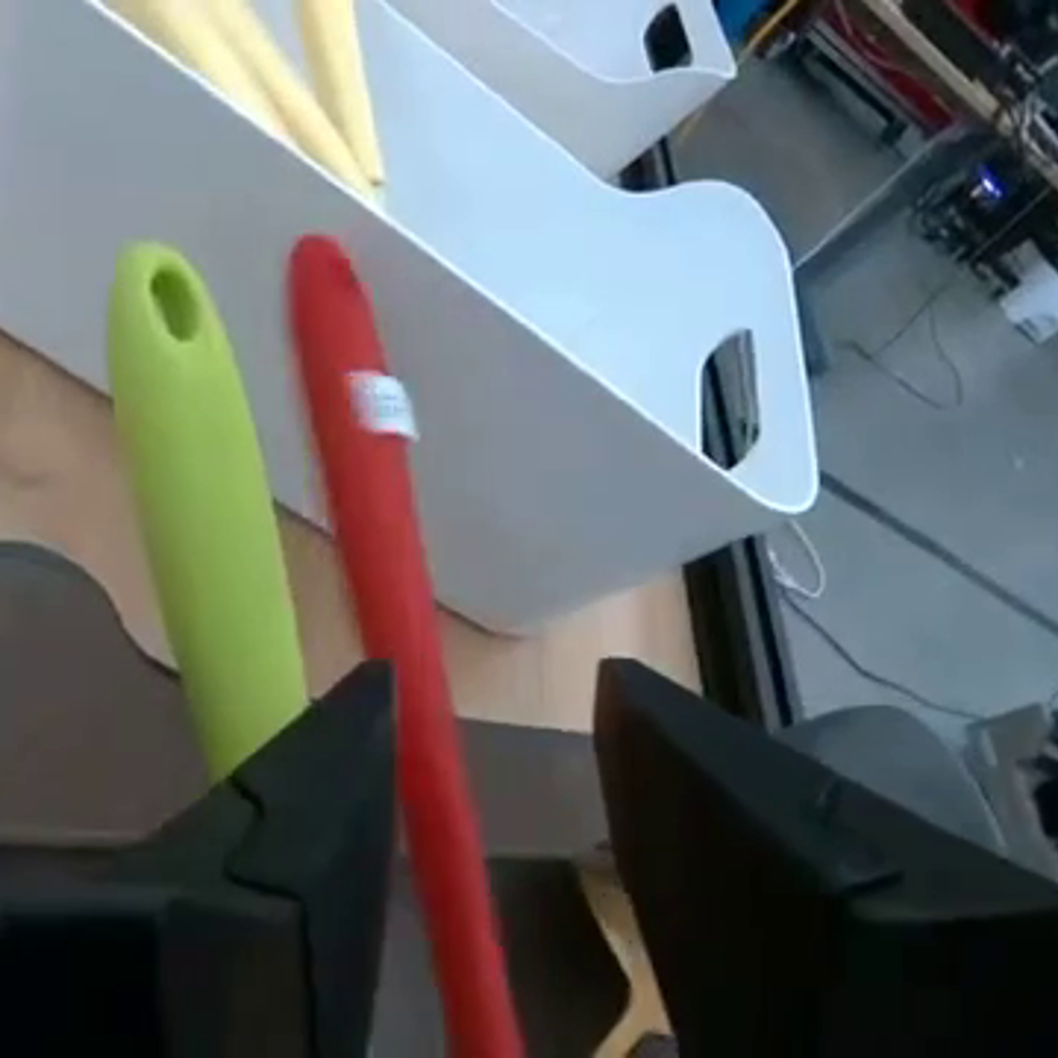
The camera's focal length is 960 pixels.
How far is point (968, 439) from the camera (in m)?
3.231
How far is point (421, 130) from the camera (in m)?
0.280
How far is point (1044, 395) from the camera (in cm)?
404.2
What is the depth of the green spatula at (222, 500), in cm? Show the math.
True span ≈ 1.7 cm
Opposite edges: (140, 520), (269, 490)
Span in pixels = sqrt((269 - 140)^2 + (520 - 490)^2) = 132 px
Depth = focal length * true span / span in pixels = 960 * 1.7 / 132 = 12.4 cm
